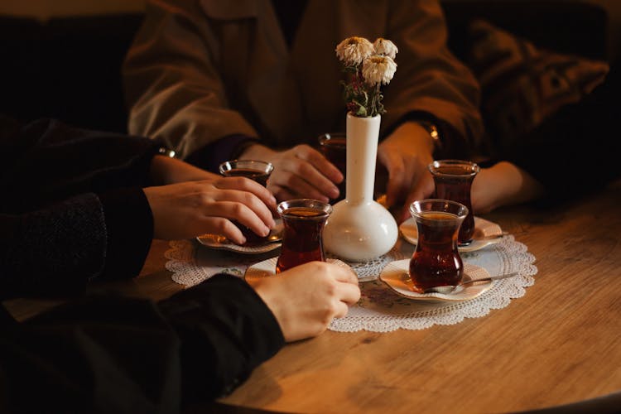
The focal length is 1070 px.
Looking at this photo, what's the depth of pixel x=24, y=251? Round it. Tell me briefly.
Depth: 1.07 m.
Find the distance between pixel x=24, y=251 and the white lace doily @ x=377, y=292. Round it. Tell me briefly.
Straight line: 0.36 m.
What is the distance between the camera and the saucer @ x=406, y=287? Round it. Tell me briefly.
1.09 m, roughly.
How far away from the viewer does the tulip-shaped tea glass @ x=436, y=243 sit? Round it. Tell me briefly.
Depth: 1.08 m.
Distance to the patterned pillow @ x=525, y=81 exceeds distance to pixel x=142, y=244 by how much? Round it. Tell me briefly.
0.81 m more distance.
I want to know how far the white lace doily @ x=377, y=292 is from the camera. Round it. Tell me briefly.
Depth: 1.11 m.
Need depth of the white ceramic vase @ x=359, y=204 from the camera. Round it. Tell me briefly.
Approximately 1.17 m.
